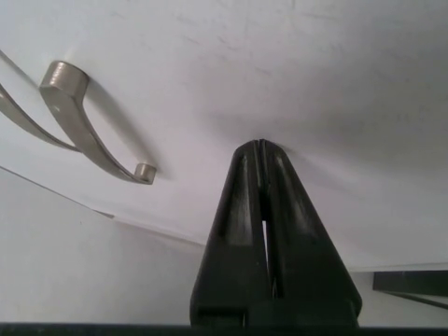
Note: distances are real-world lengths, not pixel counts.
Between pixel 382,314 and pixel 28,259, the distance is 941 millimetres.
Comparing how far pixel 382,314 and pixel 290,143 are from the camera, the nearer is pixel 290,143.
As for pixel 432,320 and pixel 340,174, the farther away is pixel 432,320.
The range from the camera to pixel 431,196 is 158 millimetres.
